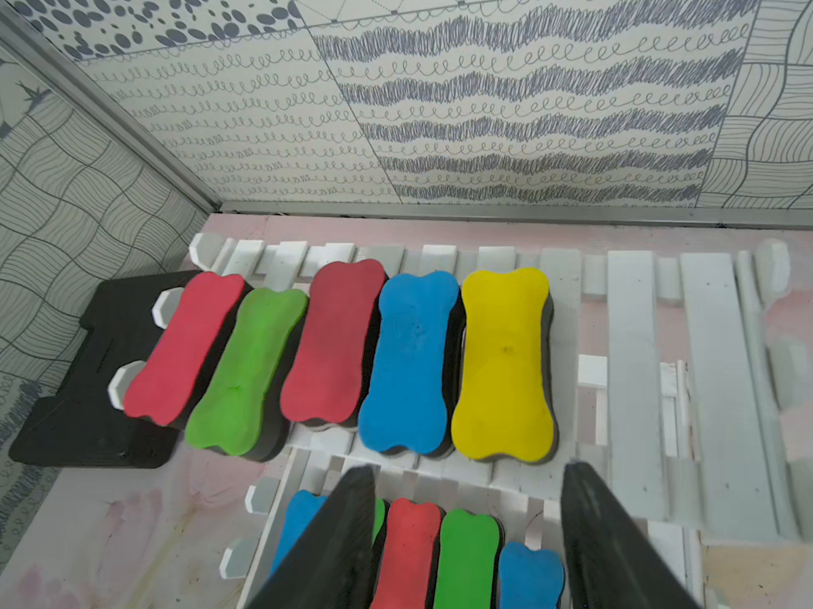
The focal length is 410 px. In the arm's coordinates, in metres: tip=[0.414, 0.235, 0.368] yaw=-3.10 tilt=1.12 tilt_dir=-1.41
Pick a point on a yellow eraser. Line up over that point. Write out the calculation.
Yellow eraser: at (503, 419)
Where the gripper would land: (541, 546)
Error right in the picture ≈ 0.003 m
Error up in the picture ≈ 0.027 m
Picture right, in the arm's axes = (cos(yaw), sin(yaw)) = (cos(-3.10), sin(-3.10)) = (-0.999, -0.042)
Picture up, in the arm's axes = (-sin(yaw), cos(yaw)) = (0.042, -0.999)
Move = error right × picture right + error up × picture up = 0.003 × (-0.999, -0.042) + 0.027 × (0.042, -0.999) = (-0.002, -0.027) m
Target = tip + move = (0.414, 0.235) + (-0.002, -0.027) = (0.412, 0.208) m
Length of the move = √((-0.002)² + (-0.027)²) = 0.027 m
Lined up before the move (within 0.02 m)? 0.027 ≥ 0.02, so no
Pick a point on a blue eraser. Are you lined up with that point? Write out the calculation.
Blue eraser: at (409, 401)
Where the gripper would land: (541, 546)
Error right in the picture ≈ -0.034 m
Error up in the picture ≈ 0.036 m
Picture right, in the arm's axes = (cos(yaw), sin(yaw)) = (cos(-3.10), sin(-3.10)) = (-0.999, -0.042)
Picture up, in the arm's axes = (-sin(yaw), cos(yaw)) = (0.042, -0.999)
Move = error right × picture right + error up × picture up = -0.034 × (-0.999, -0.042) + 0.036 × (0.042, -0.999) = (0.035, -0.035) m
Target = tip + move = (0.414, 0.235) + (0.035, -0.035) = (0.449, 0.200) m
Length of the move = √(0.035² + (-0.035)²) = 0.049 m
Lined up (within 0.02 m)? 0.049 ≥ 0.02, so no
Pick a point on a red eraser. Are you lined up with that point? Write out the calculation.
Red eraser: at (323, 388)
Where the gripper would land: (541, 546)
Error right in the picture ≈ -0.072 m
Error up in the picture ≈ 0.044 m
Picture right, in the arm's axes = (cos(yaw), sin(yaw)) = (cos(-3.10), sin(-3.10)) = (-0.999, -0.042)
Picture up, in the arm's axes = (-sin(yaw), cos(yaw)) = (0.042, -0.999)
Move = error right × picture right + error up × picture up = -0.072 × (-0.999, -0.042) + 0.044 × (0.042, -0.999) = (0.074, -0.041) m
Target = tip + move = (0.414, 0.235) + (0.074, -0.041) = (0.488, 0.194) m
Length of the move = √(0.074² + (-0.041)²) = 0.085 m
Lined up (within 0.02 m)? 0.085 ≥ 0.02, so no
